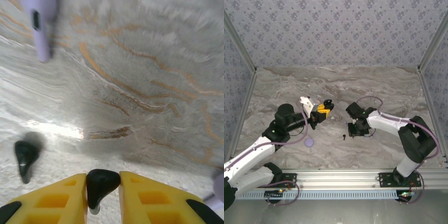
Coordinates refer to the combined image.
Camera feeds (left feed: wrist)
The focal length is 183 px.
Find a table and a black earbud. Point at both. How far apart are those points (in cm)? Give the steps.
Table: at (59, 98), depth ≈ 10.1 cm
Black earbud: at (102, 180), depth ≈ 8.6 cm
Offset in the image plane ≈ 4.6 cm
Depth offset = 10.1 − 8.6 = 1.5 cm
Total distance = √(offset in the image plane² + depth offset²) = √(4.6² + 1.5²) = 4.8 cm
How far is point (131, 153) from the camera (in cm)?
10.4
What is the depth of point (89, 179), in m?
0.088
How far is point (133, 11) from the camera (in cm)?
8.0
